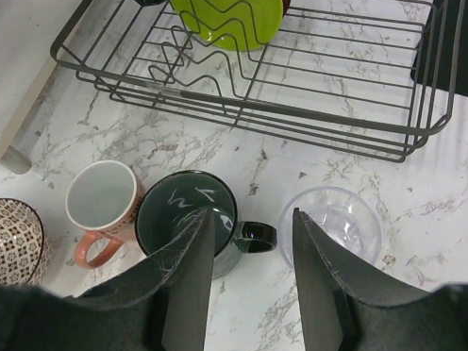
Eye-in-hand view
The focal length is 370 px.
Should a person facing the camera turn right to look at the small patterned bowl near <5, 248>?
yes
If this photo were cut into a left photo and a right photo, which one, left or right, would the orange-red cup mostly fit into?
left
